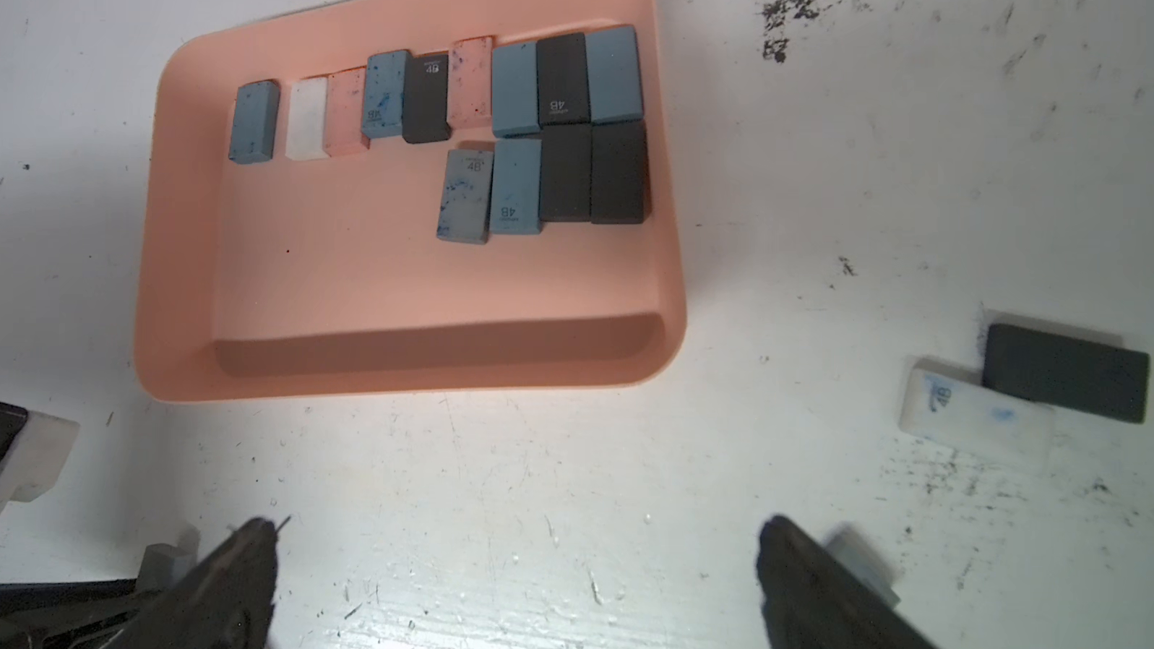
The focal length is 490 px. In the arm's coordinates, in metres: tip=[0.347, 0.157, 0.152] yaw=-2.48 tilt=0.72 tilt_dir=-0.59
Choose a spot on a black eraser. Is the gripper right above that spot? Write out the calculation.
Black eraser: pixel (1066, 382)
Where the gripper would land: (598, 450)
Error right in the picture ≈ 0.177 m
Error up in the picture ≈ 0.031 m
Picture right, in the arm's axes = (cos(yaw), sin(yaw)) = (cos(-2.48), sin(-2.48)) = (-0.789, -0.614)
Picture up, in the arm's axes = (-sin(yaw), cos(yaw)) = (0.614, -0.789)
Move = error right × picture right + error up × picture up = 0.177 × (-0.789, -0.614) + 0.031 × (0.614, -0.789) = (-0.121, -0.133) m
New position = tip + move = (0.347, 0.157) + (-0.121, -0.133) = (0.226, 0.024) m
Length of the move = √((-0.121)² + (-0.133)²) = 0.180 m
Lined up (within 0.02 m)? 0.180 ≥ 0.02, so no
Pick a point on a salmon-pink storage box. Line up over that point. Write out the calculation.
Salmon-pink storage box: pixel (415, 377)
Where the gripper would land: (598, 450)
Error right in the picture ≈ -0.091 m
Error up in the picture ≈ 0.030 m
Picture right, in the arm's axes = (cos(yaw), sin(yaw)) = (cos(-2.48), sin(-2.48)) = (-0.789, -0.614)
Picture up, in the arm's axes = (-sin(yaw), cos(yaw)) = (0.614, -0.789)
Move = error right × picture right + error up × picture up = -0.091 × (-0.789, -0.614) + 0.030 × (0.614, -0.789) = (0.090, 0.032) m
New position = tip + move = (0.347, 0.157) + (0.090, 0.032) = (0.437, 0.189) m
Length of the move = √(0.090² + 0.032²) = 0.096 m
Lined up before moving (within 0.02 m)? 0.096 ≥ 0.02, so no
